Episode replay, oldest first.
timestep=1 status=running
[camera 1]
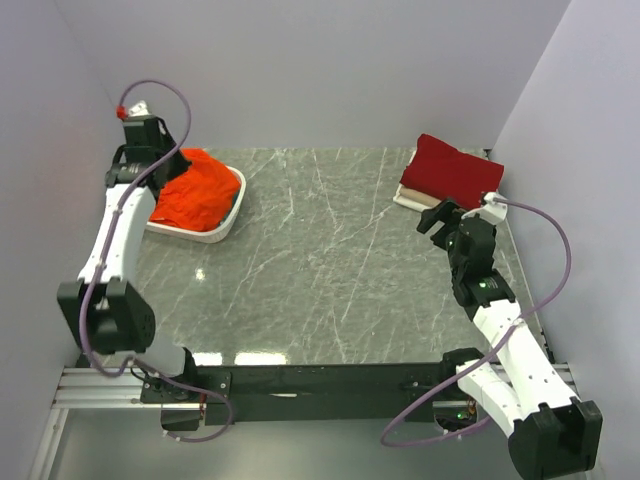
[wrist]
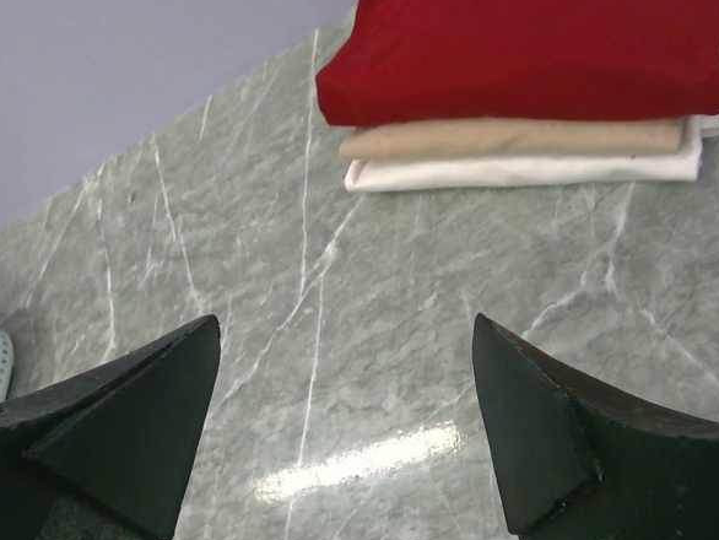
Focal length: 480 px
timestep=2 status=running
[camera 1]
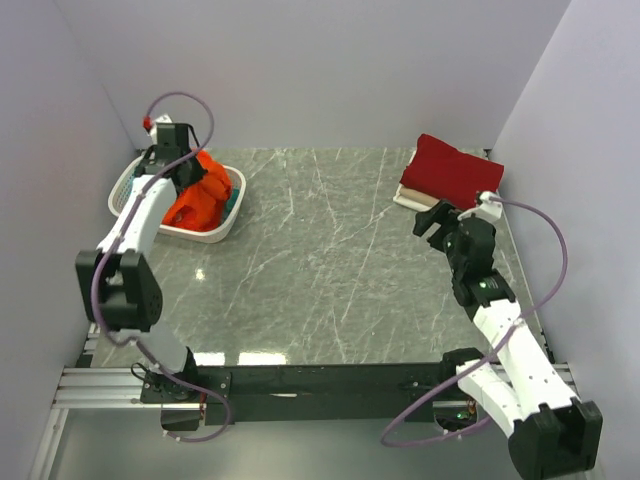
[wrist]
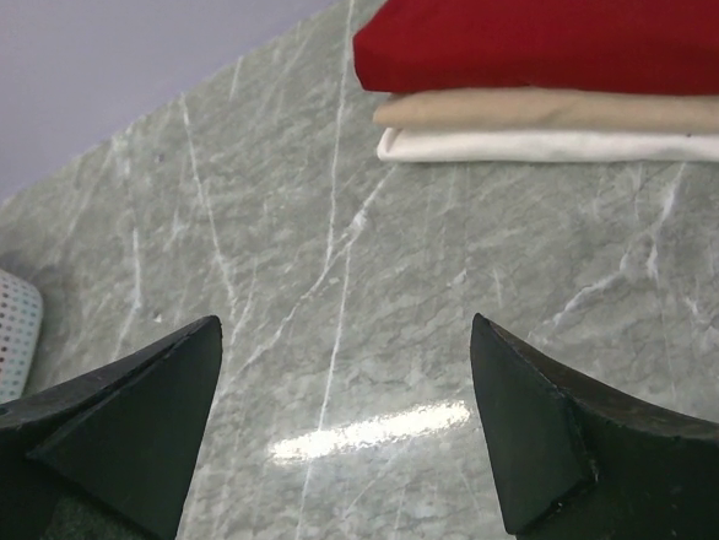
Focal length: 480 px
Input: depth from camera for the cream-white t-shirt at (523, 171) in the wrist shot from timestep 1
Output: Around 33.9 cm.
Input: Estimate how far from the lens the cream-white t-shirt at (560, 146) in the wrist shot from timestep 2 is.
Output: 32.4 cm from the camera.
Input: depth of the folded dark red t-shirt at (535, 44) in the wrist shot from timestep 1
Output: Approximately 29.1 cm.
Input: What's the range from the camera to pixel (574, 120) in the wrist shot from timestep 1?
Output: Depth: 30.0 cm.
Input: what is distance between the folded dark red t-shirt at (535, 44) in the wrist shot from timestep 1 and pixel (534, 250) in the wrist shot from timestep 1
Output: About 13.4 cm apart.
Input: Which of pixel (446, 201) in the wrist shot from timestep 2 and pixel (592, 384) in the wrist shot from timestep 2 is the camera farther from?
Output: Pixel (446, 201) in the wrist shot from timestep 2 is more distant.
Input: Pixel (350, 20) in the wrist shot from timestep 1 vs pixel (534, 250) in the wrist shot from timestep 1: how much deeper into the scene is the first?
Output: Estimated 17.0 cm.
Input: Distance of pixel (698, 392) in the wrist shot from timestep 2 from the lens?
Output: 26.6 cm.
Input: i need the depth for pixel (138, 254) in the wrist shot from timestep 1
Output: I'd say 53.0 cm.
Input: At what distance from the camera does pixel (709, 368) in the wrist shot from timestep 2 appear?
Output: About 26.7 cm.
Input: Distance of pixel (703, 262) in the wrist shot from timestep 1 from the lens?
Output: Somewhere near 29.1 cm.
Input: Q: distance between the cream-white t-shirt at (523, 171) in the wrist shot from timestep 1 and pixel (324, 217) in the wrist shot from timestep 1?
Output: 17.5 cm or so.
